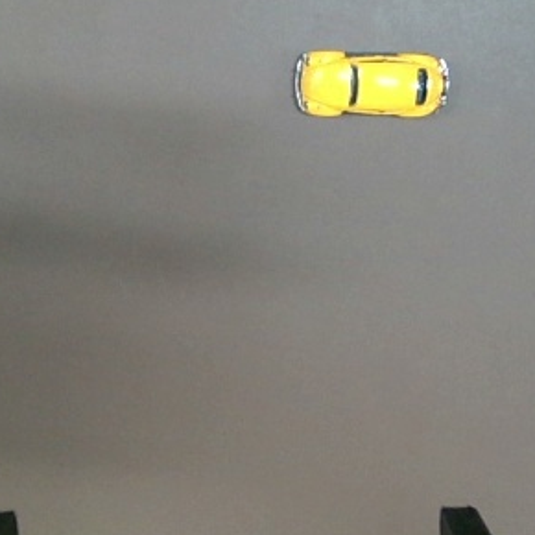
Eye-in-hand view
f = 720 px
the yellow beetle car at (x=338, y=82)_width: 42 mm
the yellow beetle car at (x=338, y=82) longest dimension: 110 mm
